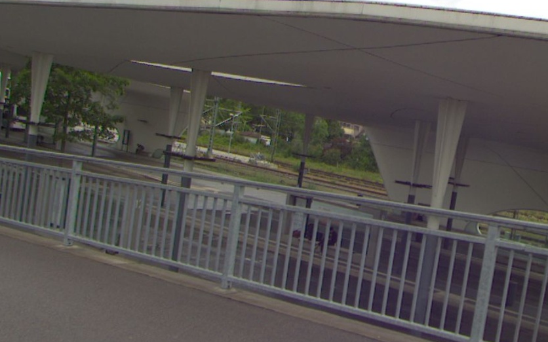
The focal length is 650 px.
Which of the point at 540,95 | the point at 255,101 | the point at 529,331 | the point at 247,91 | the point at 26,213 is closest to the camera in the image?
the point at 26,213

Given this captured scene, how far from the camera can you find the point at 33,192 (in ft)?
27.0

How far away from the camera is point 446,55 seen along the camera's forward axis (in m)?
11.8

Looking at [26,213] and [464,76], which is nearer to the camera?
[26,213]

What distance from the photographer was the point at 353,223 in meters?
5.09

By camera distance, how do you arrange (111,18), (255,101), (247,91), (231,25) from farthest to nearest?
1. (255,101)
2. (247,91)
3. (111,18)
4. (231,25)

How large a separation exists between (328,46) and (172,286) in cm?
1115

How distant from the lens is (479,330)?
68.7ft

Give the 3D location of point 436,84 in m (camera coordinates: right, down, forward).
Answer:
(3.49, -1.80, 13.60)

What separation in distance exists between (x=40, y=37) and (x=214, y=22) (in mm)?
9756

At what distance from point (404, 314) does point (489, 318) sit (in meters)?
3.44

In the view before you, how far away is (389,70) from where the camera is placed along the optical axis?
1351 cm

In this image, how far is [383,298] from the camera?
2408 cm

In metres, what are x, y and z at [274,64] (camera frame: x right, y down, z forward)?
(0.08, -2.49, 16.11)

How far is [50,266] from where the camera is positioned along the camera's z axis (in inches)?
262

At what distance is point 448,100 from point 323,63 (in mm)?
3437

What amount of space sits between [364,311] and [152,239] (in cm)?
1616

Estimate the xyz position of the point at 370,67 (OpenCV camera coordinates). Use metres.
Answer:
(2.08, -2.13, 13.78)

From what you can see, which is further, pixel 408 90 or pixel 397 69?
pixel 408 90

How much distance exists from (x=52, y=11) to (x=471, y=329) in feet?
51.0

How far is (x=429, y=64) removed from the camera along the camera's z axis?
12.4m

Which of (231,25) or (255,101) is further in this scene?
(255,101)

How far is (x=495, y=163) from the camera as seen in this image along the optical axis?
1822 inches
